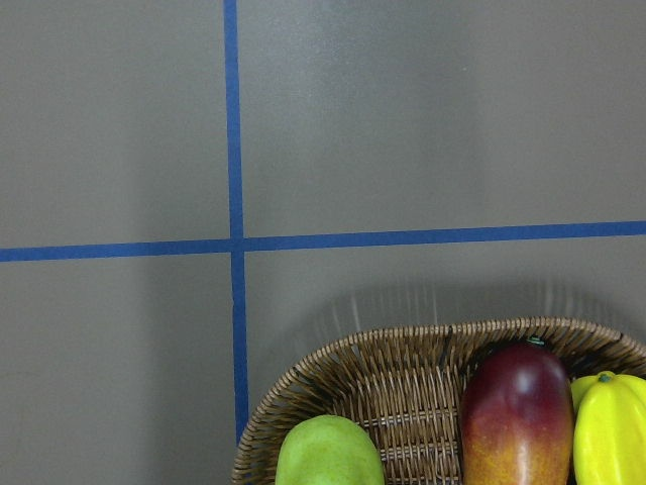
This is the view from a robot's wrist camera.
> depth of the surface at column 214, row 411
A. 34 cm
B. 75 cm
A
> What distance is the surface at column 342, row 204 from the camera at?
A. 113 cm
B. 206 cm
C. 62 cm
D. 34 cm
D
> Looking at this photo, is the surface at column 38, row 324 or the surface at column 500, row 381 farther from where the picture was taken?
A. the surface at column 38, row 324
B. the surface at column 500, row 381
A
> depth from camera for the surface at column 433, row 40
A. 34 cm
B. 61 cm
A
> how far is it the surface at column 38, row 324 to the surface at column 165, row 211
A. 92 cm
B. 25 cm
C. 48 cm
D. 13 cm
D
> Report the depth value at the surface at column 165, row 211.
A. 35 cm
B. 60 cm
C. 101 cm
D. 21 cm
A
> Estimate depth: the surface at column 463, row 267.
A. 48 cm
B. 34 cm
B
